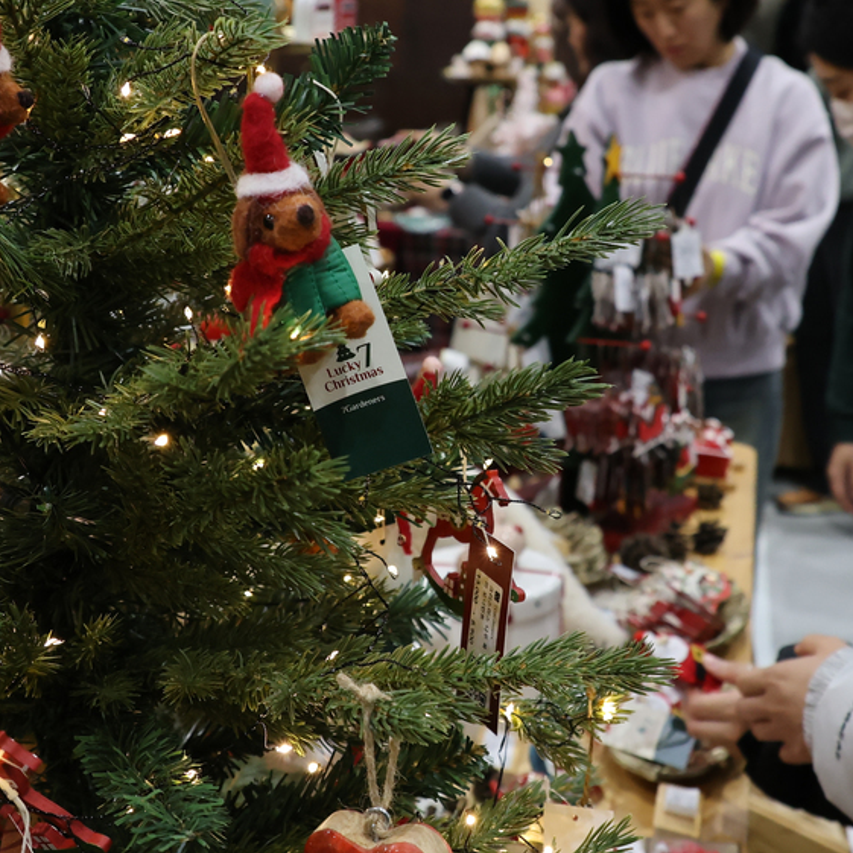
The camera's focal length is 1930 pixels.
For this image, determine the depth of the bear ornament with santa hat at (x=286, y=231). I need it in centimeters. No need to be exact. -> Approximately 79 centimeters.
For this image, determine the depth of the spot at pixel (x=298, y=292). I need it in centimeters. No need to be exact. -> Approximately 81 centimeters.
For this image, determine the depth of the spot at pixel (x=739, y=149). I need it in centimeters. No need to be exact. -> Approximately 283 centimeters.
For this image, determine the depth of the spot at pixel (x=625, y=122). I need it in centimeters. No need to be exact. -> Approximately 296 centimeters.
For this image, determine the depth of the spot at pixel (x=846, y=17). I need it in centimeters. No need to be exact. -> Approximately 268 centimeters.
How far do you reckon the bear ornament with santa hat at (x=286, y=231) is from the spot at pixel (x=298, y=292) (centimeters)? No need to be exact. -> Estimated: 4 centimeters.
